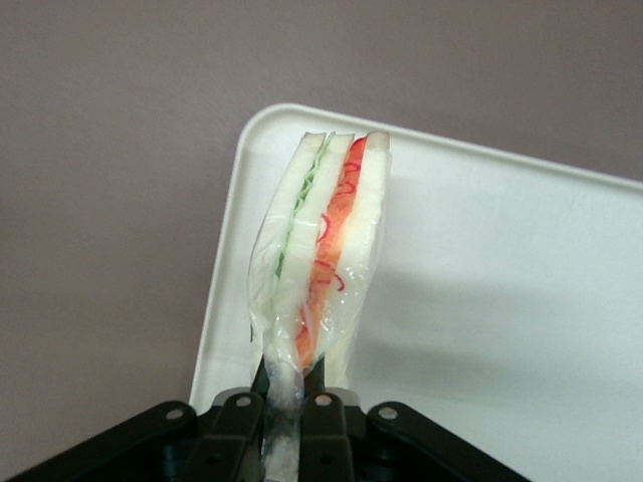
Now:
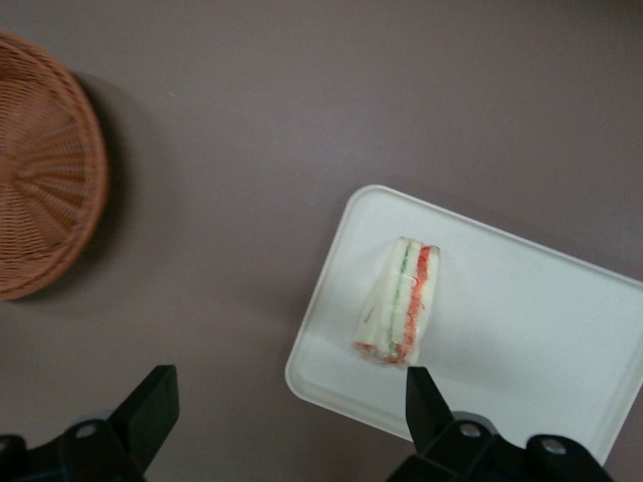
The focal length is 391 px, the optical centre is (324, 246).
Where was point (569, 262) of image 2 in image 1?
[610, 186]
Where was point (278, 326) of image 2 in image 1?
[169, 356]
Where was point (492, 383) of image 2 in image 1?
[514, 394]
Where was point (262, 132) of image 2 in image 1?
[85, 47]
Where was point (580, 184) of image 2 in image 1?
[615, 52]
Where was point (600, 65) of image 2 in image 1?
out of view
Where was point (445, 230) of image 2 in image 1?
[405, 163]
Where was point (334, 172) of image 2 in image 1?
[211, 96]
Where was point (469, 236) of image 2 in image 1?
[445, 167]
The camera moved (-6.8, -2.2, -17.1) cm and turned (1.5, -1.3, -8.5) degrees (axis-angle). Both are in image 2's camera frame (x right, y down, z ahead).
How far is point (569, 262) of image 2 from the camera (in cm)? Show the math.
Same point in image 1: (610, 186)
Lens distortion: small
With the camera's turn undone = (610, 186) rotated by (-1.5, 1.3, 8.5) degrees = (628, 240)
Shift in x = 628 - 569 = 59 px
Pixels from centre = 628 - 324 = 304 px
Depth = (focal length * move right - pixels from centre * move ahead) / shift = (391 * (-6.8) - 304 * (-17.1)) / 59 = (-2658.8 - (-5198.4)) / 59 = 2539.6 / 59 = 43.0 cm
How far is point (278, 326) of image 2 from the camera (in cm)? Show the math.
Same point in image 1: (169, 356)
Lens distortion: small
With the camera's turn undone = (169, 356) rotated by (-1.5, 1.3, 8.5) degrees = (163, 343)
Shift in x = 163 - 278 = -115 px
Pixels from centre = 163 - 324 = -161 px
Depth = (focal length * move right - pixels from centre * move ahead) / shift = (391 * (-6.8) - (-161) * (-17.1)) / (-115) = (-2658.8 - 2753.1) / (-115) = -5411.9 / (-115) = 47.1 cm
